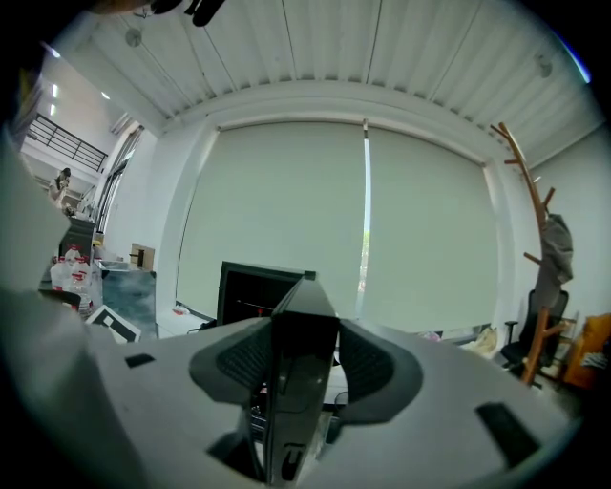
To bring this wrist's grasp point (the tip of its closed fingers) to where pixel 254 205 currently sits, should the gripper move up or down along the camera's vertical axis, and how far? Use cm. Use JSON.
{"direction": "up", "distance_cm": 40.5}

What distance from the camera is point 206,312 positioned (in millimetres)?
1098

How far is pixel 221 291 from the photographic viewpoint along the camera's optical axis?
514mm

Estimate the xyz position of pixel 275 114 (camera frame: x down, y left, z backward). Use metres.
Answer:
(-1.422, 0.334, -1.199)

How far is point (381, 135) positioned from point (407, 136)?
32.0 cm

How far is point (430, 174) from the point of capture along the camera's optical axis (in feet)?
3.46

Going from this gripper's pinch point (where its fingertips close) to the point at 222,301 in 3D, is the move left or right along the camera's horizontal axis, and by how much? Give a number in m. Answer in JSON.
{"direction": "left", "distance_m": 0.327}

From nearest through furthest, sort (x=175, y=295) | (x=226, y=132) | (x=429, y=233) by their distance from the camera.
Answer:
(x=429, y=233) → (x=175, y=295) → (x=226, y=132)

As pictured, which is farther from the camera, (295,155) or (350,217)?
(295,155)

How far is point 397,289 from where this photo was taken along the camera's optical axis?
0.97m

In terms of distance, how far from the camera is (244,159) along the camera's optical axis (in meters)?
1.24

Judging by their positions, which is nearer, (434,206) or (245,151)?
(434,206)

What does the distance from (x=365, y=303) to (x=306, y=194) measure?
0.96 meters

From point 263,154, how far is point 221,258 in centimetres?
105.4

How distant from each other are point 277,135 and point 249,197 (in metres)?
0.74

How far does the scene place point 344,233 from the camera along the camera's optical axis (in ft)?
3.50

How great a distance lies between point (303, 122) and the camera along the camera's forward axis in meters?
1.24

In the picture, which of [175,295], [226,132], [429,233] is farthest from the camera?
[226,132]

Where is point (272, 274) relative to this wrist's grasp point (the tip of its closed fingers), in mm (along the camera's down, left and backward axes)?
(46, 116, -400)

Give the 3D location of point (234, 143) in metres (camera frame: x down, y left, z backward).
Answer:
(-1.141, 0.797, -1.292)

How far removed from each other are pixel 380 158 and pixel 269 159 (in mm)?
1027

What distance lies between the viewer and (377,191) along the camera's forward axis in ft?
3.55

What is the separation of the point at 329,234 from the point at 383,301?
25.69 inches

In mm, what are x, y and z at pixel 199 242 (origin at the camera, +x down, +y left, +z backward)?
(-48, 1019, -1182)

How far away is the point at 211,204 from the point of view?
1.22 m

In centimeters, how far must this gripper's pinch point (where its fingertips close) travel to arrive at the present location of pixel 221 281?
53.7

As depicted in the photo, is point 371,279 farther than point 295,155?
No
